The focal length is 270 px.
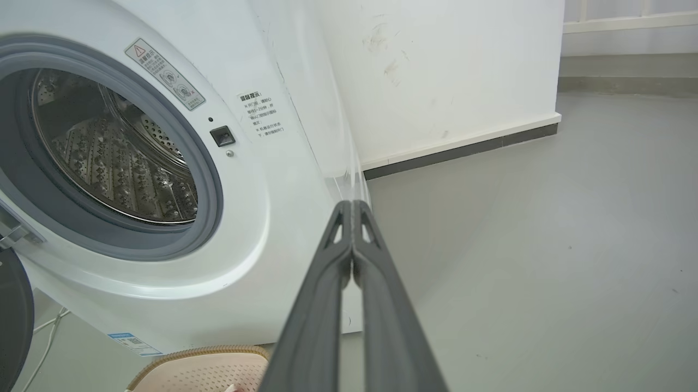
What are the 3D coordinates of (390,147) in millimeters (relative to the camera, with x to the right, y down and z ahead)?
(155, -164, 984)

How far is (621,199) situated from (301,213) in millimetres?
794

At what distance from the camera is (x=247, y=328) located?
0.550m

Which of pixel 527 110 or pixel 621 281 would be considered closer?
pixel 621 281

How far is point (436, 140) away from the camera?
962mm

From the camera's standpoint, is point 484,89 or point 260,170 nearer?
point 260,170

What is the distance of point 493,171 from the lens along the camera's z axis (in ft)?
2.866

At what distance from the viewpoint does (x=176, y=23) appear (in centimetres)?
24.1

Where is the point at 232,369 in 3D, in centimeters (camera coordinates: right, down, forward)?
(-21.9, 33.6, 50.0)

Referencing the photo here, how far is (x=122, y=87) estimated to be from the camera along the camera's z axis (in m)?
0.288

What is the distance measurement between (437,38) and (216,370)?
989 mm

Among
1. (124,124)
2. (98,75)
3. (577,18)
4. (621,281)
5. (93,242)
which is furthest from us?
(577,18)

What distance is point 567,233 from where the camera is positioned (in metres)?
0.619

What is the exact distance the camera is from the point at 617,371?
1.301ft

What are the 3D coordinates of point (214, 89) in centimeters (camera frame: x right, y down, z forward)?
(-13.6, -10.6, 27.4)

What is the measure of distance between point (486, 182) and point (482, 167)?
86 mm

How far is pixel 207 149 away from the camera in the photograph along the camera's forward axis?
0.339 m

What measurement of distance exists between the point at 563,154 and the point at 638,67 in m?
0.665

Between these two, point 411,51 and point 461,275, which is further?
point 411,51

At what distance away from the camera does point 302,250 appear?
1.351 feet

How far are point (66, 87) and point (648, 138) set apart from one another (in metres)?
1.513

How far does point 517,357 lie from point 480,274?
0.598 ft

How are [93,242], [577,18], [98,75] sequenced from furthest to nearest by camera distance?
1. [577,18]
2. [93,242]
3. [98,75]
